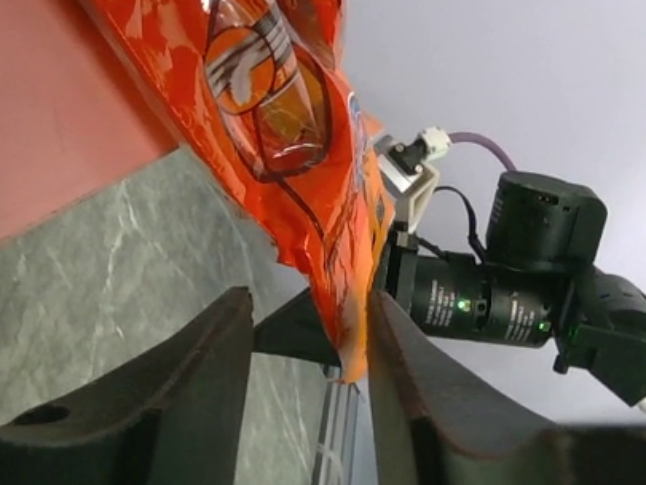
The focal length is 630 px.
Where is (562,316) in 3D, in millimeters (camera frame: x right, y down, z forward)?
(162, 50, 420)

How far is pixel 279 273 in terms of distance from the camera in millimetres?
701

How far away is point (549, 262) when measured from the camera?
0.409 metres

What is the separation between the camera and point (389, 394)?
3.69 inches

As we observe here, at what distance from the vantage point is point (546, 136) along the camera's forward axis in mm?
631

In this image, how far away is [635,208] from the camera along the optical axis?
2.174 ft

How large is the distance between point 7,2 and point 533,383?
822 millimetres

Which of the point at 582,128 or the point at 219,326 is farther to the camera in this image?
the point at 582,128

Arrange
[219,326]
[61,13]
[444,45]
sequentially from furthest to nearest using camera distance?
1. [444,45]
2. [219,326]
3. [61,13]

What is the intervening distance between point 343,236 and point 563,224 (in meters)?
0.299

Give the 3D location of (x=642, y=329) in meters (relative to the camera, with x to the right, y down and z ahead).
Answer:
(0.206, 0.056, 0.399)

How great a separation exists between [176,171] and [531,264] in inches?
12.00

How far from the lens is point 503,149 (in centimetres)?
64.1

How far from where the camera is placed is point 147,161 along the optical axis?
0.365 feet

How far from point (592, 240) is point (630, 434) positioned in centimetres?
40.6

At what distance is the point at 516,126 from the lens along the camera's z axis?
629 millimetres

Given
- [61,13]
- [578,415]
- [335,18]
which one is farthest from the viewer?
[578,415]

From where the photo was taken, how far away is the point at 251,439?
527 mm

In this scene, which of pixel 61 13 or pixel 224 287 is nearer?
pixel 61 13

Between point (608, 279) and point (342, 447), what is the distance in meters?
0.389

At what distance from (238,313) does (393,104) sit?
533 millimetres

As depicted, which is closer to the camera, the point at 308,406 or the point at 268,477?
the point at 268,477

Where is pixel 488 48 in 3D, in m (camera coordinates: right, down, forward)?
(0.160, -0.187, 0.593)
